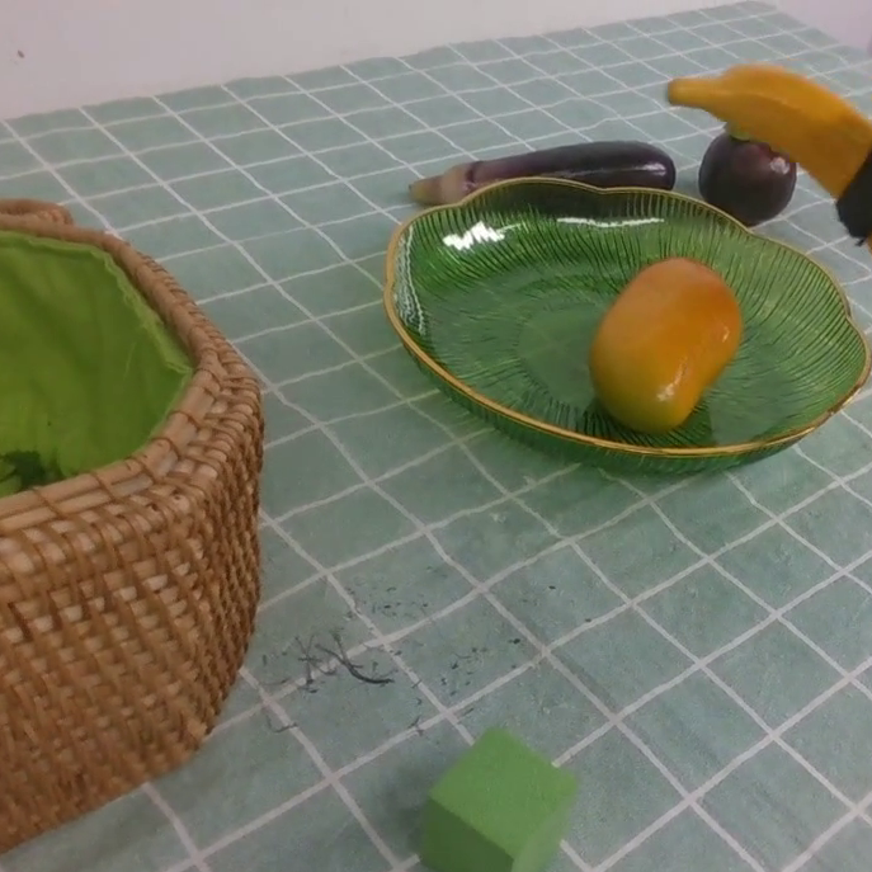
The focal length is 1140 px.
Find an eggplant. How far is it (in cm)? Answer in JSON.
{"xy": [568, 164], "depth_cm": 71.1}
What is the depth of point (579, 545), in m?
0.51
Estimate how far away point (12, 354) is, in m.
0.41
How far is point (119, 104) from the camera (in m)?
0.76
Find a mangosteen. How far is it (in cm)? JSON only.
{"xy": [748, 179], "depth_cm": 73.4}
